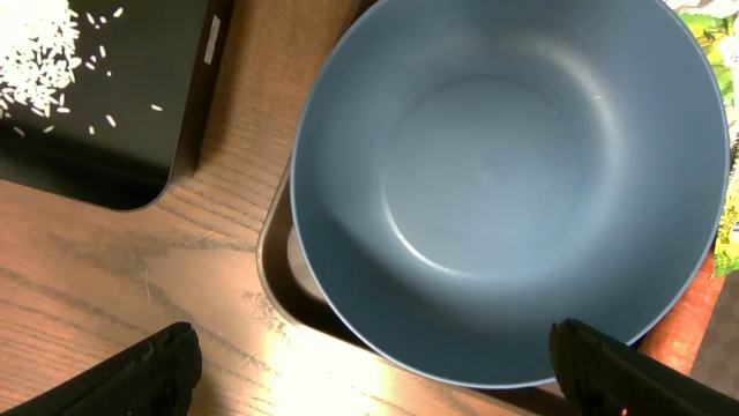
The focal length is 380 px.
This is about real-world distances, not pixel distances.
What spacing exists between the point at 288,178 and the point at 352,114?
0.178 feet

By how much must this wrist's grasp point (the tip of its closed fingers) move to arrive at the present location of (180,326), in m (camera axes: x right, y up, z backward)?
(-0.047, 0.005, 0.003)

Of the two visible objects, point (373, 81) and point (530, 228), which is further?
point (530, 228)

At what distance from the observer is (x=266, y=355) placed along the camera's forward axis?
0.240m

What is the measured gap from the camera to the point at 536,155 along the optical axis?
21.7cm

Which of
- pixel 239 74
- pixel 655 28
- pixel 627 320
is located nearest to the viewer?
pixel 655 28

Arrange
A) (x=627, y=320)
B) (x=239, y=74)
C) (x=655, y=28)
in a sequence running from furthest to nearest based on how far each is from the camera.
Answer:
1. (x=239, y=74)
2. (x=627, y=320)
3. (x=655, y=28)

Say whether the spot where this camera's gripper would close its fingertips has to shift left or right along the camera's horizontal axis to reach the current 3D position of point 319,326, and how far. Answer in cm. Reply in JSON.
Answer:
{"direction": "left", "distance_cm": 3.1}

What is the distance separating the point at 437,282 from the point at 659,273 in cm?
11.3

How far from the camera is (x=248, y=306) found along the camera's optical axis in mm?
234

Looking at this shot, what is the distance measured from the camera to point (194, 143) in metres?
0.201

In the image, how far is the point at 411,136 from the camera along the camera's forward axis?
0.701 feet

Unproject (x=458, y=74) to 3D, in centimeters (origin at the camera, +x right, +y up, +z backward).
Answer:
(4.7, 7.4, -20.6)

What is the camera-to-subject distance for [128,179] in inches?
8.35

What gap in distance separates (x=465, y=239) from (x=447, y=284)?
0.029 m

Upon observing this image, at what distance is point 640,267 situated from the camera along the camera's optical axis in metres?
0.193

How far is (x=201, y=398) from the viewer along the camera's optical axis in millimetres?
245

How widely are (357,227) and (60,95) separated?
0.181m

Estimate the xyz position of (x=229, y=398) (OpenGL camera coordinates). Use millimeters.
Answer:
(-95, -125, -245)

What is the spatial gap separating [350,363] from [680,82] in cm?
23.3

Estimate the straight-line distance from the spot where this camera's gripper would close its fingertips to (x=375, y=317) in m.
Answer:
0.102

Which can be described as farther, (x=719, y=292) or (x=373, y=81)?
(x=719, y=292)

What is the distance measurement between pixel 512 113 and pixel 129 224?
23.4 centimetres

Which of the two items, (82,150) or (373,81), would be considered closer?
(373,81)

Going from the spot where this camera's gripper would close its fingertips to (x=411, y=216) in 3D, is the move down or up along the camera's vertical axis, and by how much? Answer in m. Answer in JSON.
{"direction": "up", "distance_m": 0.029}

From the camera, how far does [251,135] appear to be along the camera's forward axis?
21.5 centimetres

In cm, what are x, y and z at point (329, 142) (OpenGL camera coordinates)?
(-2.1, 3.3, -18.6)
